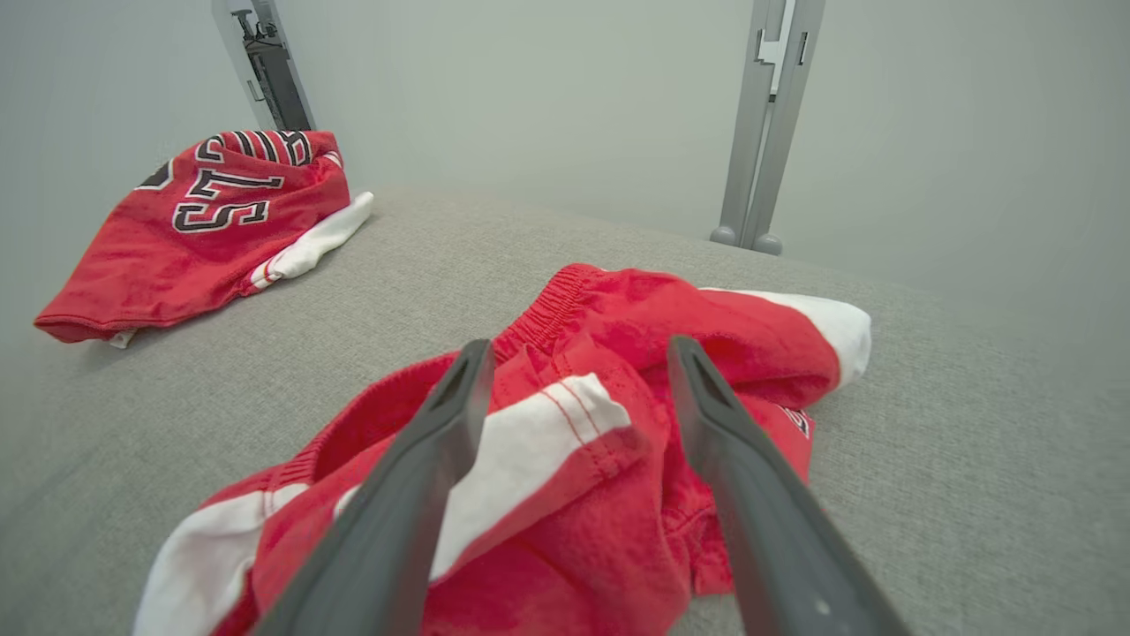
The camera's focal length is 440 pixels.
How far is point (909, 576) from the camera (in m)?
0.152
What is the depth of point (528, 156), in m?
0.785
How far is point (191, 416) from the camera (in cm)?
24.2
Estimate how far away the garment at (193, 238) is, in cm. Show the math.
Physical size ~ 11.6 cm
Edge pixels: (164, 164), (221, 306)
Size in the image = sqrt((221 - 164)**2 + (306 - 164)**2) = 153 px
Depth = focal length * physical size / size in the image = 440 * 11.6 / 153 = 33.4 cm
